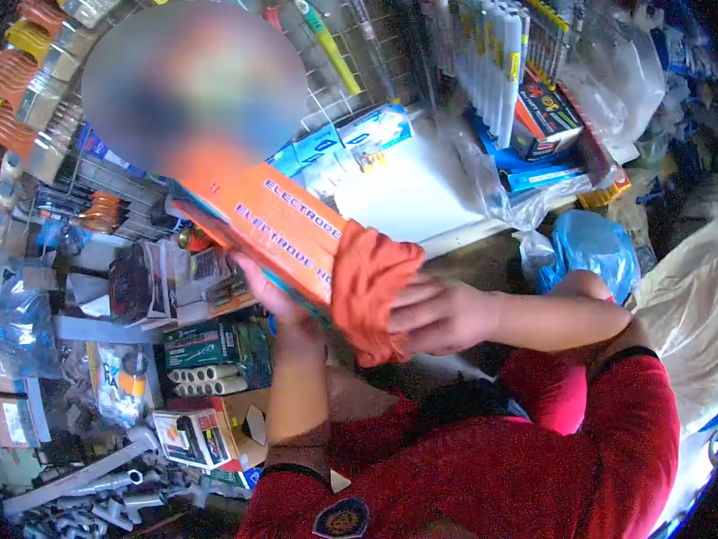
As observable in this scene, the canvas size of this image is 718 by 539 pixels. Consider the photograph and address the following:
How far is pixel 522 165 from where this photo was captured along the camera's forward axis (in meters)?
0.42

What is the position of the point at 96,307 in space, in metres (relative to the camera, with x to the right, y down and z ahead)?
(-0.781, 0.124, 0.544)

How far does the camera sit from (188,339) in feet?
2.20

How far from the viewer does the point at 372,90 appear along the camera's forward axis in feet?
1.59

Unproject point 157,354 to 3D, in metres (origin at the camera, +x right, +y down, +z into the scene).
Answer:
(-0.649, 0.283, 0.696)

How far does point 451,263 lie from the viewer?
890 millimetres

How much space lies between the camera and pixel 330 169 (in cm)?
54.0

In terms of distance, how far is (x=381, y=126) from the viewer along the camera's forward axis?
51.1cm

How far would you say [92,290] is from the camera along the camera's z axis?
539 millimetres

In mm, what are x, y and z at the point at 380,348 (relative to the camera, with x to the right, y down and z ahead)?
(21, 75, 257)

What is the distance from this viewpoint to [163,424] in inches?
20.87

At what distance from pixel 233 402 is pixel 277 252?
1.862 feet

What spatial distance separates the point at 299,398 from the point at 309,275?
0.20 meters

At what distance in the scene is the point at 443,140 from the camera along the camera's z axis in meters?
0.52

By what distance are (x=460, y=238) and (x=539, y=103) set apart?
1.594ft
